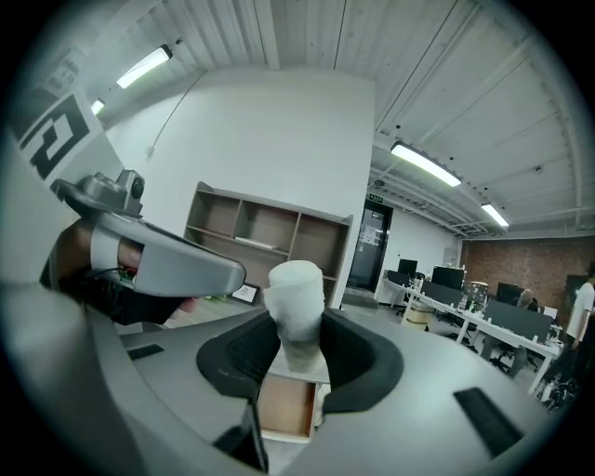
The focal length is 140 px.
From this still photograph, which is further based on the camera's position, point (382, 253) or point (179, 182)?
point (382, 253)

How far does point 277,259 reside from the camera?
0.798 metres

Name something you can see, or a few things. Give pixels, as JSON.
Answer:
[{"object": "drawer", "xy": [283, 407]}]

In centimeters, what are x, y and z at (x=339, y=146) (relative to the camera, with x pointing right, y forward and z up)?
(26.2, 81.2, 60.8)

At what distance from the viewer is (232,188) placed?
0.815 metres

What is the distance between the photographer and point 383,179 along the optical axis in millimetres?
2391

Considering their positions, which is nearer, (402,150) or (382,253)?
(402,150)

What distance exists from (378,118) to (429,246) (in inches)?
154.80

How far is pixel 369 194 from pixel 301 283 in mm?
3360

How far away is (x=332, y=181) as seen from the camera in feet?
2.636

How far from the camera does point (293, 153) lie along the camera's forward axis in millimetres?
814

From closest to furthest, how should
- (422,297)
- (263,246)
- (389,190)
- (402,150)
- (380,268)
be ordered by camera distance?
1. (263,246)
2. (402,150)
3. (422,297)
4. (389,190)
5. (380,268)

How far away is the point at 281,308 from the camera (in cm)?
8.4

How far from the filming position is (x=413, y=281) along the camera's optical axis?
2342 mm

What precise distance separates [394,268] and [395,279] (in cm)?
67.1

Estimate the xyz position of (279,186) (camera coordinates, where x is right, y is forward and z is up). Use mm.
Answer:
(-124, 808, 312)

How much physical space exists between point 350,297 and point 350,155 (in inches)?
130.89

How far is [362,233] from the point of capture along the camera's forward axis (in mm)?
3576
